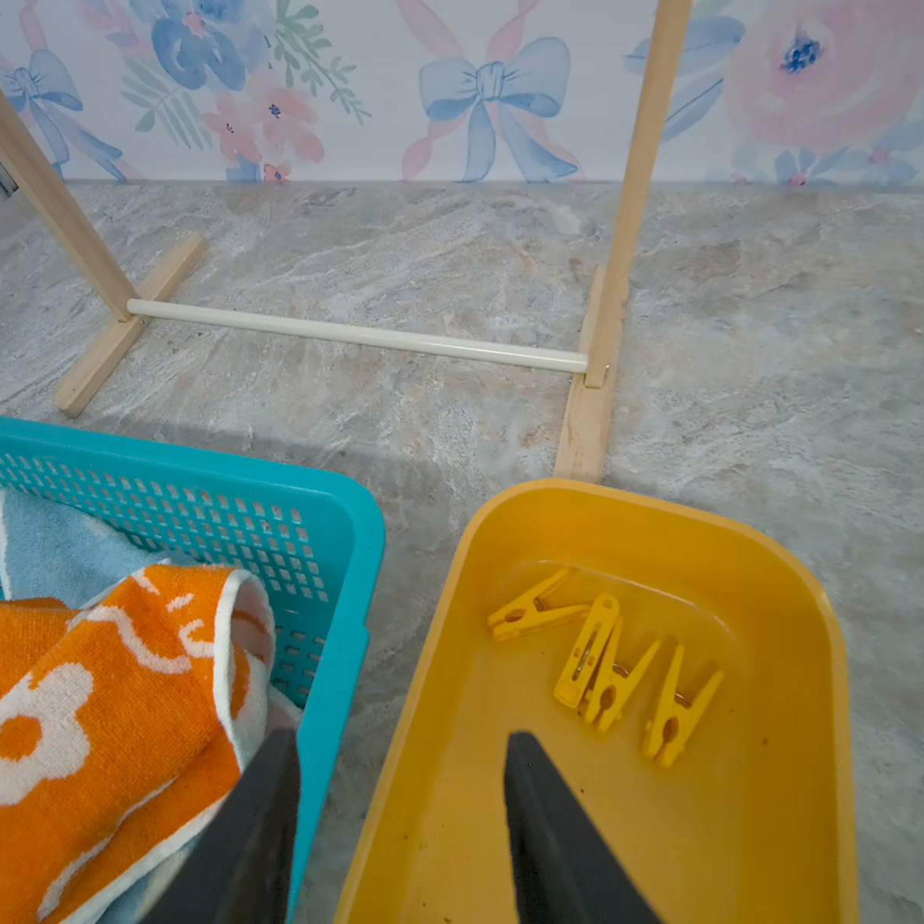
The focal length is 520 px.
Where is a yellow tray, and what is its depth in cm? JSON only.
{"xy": [508, 511], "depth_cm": 28.2}
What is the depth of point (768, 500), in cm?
31.9
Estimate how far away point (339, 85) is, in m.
0.532
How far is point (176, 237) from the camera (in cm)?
57.8
